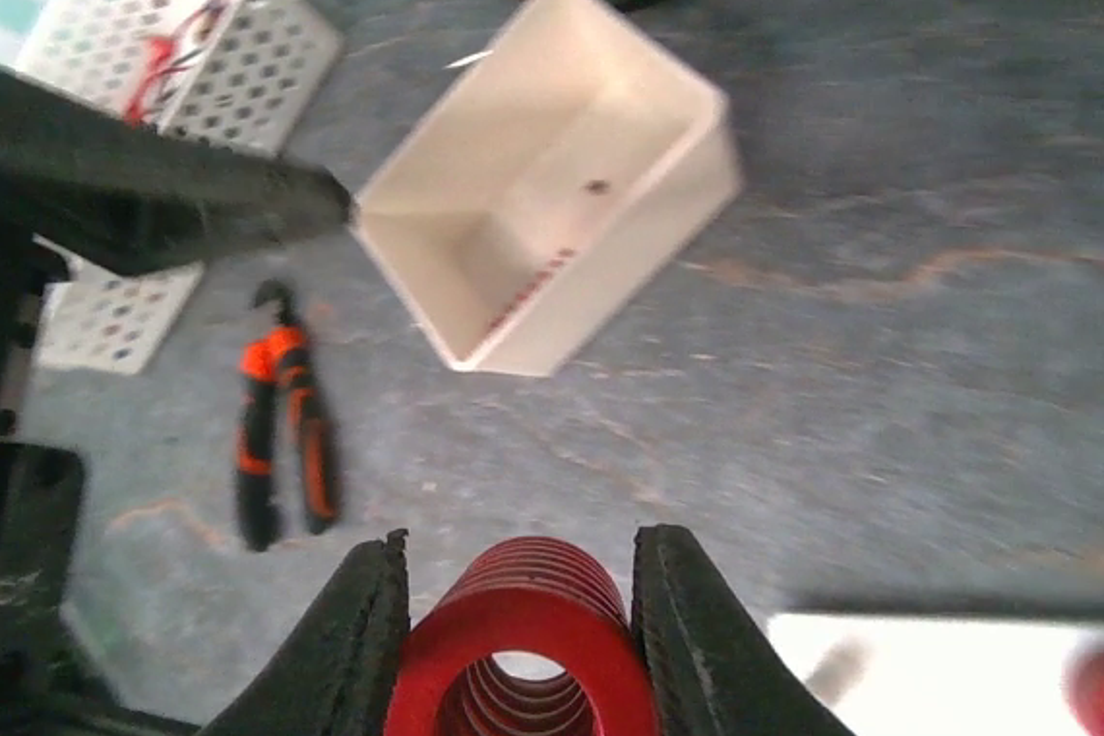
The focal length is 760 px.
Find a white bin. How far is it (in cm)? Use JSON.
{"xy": [574, 155], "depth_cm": 37.2}
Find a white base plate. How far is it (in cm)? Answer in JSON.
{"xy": [957, 702], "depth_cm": 23.8}
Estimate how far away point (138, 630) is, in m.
0.453
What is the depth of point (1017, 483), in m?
0.255
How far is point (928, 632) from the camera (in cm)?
24.6
